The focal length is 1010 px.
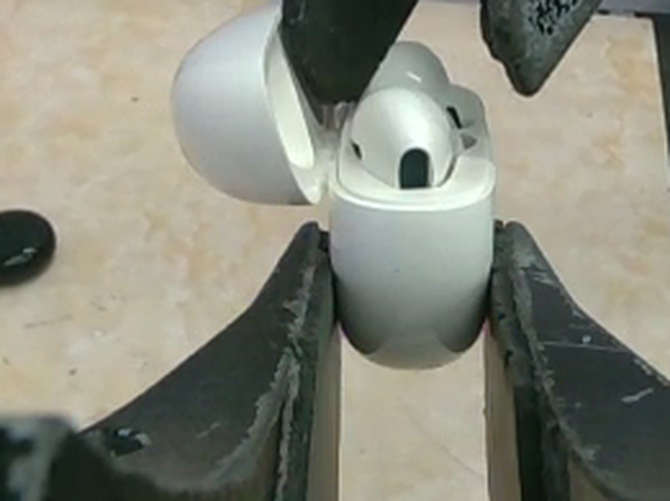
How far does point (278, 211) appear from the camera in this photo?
0.619 m

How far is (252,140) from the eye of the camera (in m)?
0.114

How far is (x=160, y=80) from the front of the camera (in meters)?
0.703

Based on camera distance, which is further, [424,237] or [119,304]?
[119,304]

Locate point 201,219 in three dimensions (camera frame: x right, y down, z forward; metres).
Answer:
(-0.077, -0.019, 0.593)

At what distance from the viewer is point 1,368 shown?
51.8cm

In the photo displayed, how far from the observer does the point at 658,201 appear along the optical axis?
0.593 metres

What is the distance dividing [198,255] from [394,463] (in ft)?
0.568

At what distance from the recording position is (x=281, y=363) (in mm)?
96

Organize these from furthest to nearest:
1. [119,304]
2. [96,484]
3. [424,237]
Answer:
[119,304] → [424,237] → [96,484]

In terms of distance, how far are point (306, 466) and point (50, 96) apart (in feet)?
2.090

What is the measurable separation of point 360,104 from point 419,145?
0.015 meters

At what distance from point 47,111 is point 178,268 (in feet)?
0.612

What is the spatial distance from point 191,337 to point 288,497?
0.447 m

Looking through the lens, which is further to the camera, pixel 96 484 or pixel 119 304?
pixel 119 304

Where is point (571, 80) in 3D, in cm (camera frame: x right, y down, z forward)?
(16.7, -12.0, 69.1)

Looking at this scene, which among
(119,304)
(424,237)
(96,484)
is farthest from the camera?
(119,304)

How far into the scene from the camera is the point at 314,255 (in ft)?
0.424

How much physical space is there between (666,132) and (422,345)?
22.46 inches

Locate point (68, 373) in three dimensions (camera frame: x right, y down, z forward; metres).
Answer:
(-0.130, 0.058, 0.513)

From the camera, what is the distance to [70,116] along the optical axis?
67.3 centimetres

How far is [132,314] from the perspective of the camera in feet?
1.775
